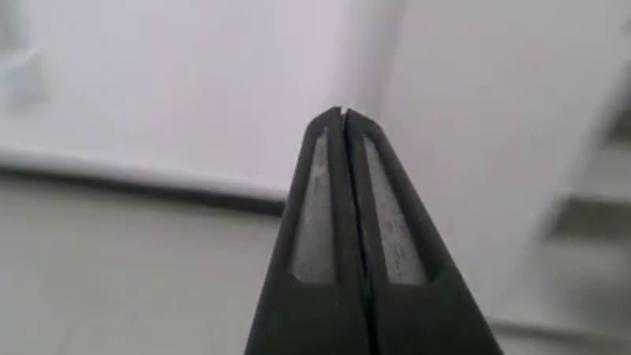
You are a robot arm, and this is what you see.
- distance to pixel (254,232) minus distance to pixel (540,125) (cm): 47.8
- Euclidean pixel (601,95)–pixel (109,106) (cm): 79.2
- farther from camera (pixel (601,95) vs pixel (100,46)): pixel (100,46)
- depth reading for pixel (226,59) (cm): 86.4
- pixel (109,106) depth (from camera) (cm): 93.5
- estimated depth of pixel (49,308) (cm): 91.2
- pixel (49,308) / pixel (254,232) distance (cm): 40.1
